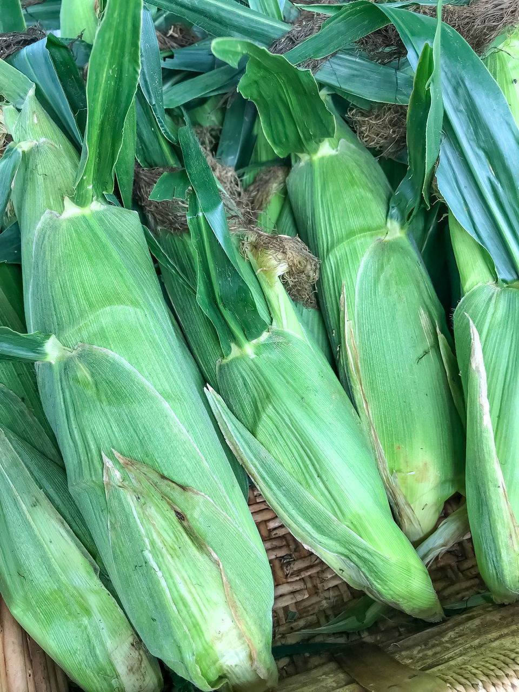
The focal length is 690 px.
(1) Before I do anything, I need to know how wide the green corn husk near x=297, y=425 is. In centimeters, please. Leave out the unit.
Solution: 5.1
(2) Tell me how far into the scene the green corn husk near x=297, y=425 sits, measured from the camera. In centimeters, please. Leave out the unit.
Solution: 28.0
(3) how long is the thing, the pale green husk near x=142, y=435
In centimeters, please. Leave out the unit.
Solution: 23.5
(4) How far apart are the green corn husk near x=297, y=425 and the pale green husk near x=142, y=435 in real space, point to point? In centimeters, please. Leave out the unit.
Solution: 6.3
